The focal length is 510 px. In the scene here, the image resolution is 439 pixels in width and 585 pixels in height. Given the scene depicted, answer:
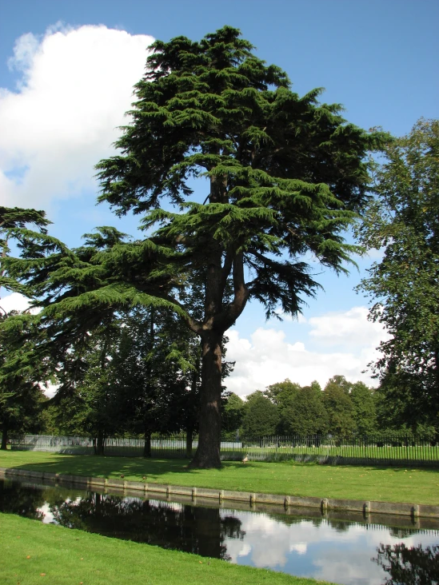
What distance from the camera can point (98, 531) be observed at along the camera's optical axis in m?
10.4

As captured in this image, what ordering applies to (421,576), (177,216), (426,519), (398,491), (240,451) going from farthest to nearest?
(240,451) → (177,216) → (398,491) → (426,519) → (421,576)

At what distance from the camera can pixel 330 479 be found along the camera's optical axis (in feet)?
60.8

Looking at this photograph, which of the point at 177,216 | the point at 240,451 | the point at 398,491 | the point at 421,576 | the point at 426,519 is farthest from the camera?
the point at 240,451

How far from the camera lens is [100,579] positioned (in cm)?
656

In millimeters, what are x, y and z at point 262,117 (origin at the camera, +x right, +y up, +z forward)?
(1642, 6678, 19537)

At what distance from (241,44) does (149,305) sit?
1197 cm

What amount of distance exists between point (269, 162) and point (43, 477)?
639 inches

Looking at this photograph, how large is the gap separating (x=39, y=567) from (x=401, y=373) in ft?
65.4

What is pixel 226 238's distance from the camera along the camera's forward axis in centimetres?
1703

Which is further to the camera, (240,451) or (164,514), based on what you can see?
(240,451)

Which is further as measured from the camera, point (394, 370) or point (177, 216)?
point (394, 370)

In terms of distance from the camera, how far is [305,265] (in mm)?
21660

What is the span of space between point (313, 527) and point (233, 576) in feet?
15.2

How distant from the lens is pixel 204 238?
60.5ft

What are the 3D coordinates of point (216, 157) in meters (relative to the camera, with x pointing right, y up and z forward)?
(-0.12, 4.96, 18.89)

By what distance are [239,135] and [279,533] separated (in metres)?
15.3

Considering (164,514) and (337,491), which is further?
(337,491)

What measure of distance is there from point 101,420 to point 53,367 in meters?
19.0

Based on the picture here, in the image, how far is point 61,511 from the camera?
42.6ft

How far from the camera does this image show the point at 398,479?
59.1 feet

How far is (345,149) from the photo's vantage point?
19.0m

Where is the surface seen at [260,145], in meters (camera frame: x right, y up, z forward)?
(1.65, 5.96, 20.76)
